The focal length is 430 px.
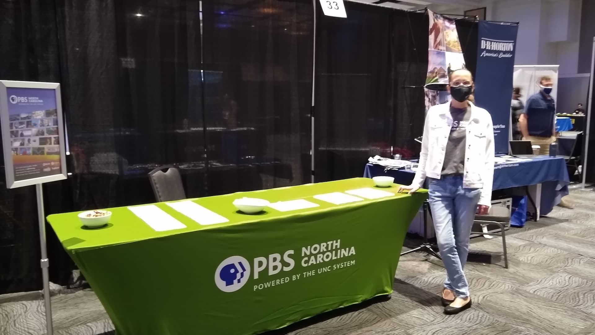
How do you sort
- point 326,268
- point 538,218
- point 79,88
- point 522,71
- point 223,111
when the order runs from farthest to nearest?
1. point 522,71
2. point 538,218
3. point 223,111
4. point 79,88
5. point 326,268

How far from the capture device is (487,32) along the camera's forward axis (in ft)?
16.1

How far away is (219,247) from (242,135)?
1.70 m

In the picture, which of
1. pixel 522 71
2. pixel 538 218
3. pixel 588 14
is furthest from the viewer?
pixel 588 14

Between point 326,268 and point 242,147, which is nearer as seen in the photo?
point 326,268

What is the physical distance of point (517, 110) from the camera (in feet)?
19.0

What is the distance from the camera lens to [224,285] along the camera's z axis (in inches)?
79.6

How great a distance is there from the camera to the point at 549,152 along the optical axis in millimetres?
4938

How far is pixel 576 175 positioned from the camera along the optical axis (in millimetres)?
7465

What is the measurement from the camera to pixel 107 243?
164cm

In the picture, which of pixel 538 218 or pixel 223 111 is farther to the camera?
pixel 538 218

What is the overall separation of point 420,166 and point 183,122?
1.75 metres

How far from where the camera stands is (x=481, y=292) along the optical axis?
2.95 m

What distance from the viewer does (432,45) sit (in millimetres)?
4520

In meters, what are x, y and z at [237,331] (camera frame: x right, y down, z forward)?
(-0.30, 0.82, 2.14)

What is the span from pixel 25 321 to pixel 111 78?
1620 millimetres

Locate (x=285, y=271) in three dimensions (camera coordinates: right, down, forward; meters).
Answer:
(-0.06, 0.53, 2.21)

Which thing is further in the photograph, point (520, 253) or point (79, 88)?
point (520, 253)

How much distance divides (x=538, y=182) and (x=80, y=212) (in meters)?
4.31

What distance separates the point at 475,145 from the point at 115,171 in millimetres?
2389

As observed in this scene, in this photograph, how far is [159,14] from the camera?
308 cm

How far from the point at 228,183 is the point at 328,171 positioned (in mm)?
1040

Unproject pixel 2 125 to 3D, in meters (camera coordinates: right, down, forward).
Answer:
(-1.25, -0.18, 1.83)
